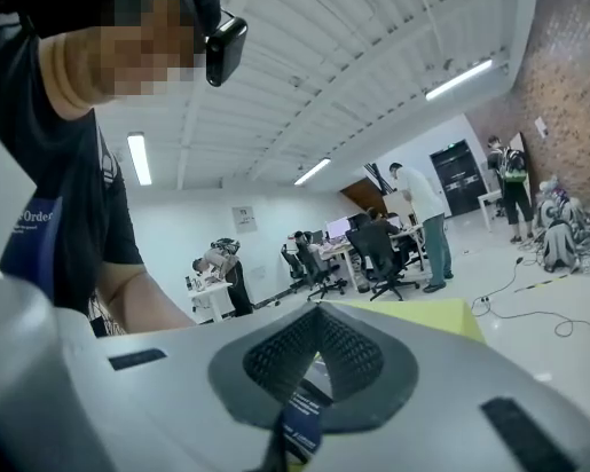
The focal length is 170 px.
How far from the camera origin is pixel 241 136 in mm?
2592

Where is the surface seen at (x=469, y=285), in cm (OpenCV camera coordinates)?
(187.8, 60.6, 132.8)

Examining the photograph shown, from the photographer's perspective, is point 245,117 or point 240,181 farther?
point 240,181

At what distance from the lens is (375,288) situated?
226.6 cm

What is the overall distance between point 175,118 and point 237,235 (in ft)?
8.035

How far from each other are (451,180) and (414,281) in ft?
24.168

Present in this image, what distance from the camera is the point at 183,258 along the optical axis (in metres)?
3.062

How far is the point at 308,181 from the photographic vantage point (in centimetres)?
517.0

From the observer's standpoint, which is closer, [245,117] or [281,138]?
[245,117]

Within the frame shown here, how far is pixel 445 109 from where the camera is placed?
2052 millimetres

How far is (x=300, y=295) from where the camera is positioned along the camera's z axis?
3.632 meters

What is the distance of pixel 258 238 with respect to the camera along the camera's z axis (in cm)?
393.7

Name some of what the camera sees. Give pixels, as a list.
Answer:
- book (301,422)

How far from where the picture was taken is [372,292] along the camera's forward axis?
2393mm

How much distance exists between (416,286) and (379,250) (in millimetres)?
755

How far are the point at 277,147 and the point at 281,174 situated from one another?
4.920ft

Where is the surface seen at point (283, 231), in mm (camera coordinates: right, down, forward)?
(-292, -100, 4386)

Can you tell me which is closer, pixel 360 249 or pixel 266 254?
pixel 360 249
